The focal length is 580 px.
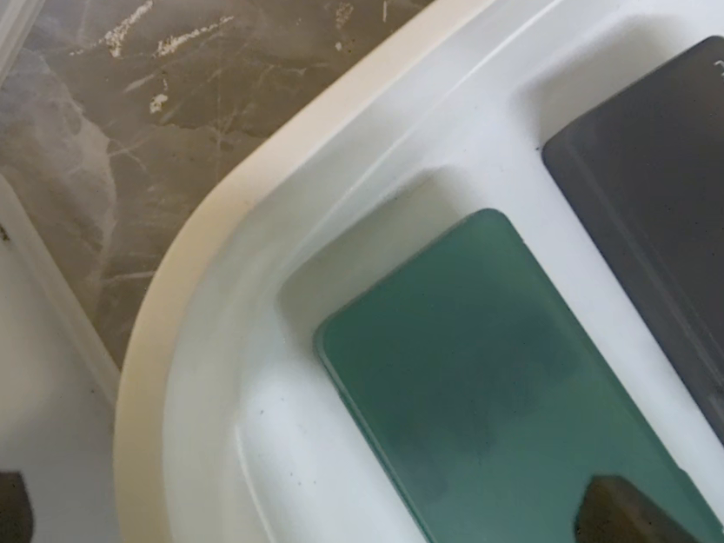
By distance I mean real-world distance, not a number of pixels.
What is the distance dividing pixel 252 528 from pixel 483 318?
0.087 metres

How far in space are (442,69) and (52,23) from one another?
0.144 metres

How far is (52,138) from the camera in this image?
18.3cm

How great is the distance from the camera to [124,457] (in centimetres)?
10.7

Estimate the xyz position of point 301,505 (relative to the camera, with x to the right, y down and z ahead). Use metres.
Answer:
(-0.020, 0.064, 0.187)

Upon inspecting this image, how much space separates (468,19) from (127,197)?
0.399ft

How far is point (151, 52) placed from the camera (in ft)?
0.632

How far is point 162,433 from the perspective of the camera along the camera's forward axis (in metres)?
0.108

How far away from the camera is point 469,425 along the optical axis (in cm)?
17.9

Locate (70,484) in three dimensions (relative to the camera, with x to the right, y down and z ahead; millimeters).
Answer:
(-76, 51, 152)

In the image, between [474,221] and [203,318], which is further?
[474,221]

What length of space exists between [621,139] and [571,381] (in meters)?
0.075

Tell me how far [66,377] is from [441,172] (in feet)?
0.442

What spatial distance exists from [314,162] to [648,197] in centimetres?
12.7

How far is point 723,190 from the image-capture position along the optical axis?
202 mm

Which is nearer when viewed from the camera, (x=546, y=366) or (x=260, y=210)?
(x=260, y=210)

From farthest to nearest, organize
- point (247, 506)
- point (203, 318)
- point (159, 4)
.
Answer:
point (159, 4) > point (247, 506) > point (203, 318)

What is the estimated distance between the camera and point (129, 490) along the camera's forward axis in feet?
0.349

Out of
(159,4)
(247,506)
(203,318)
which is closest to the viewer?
(203,318)

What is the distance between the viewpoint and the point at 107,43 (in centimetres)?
19.0

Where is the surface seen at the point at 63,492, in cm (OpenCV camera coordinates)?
(-7.7, 5.2, 15.1)

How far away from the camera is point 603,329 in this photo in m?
0.215

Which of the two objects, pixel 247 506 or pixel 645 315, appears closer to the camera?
pixel 247 506
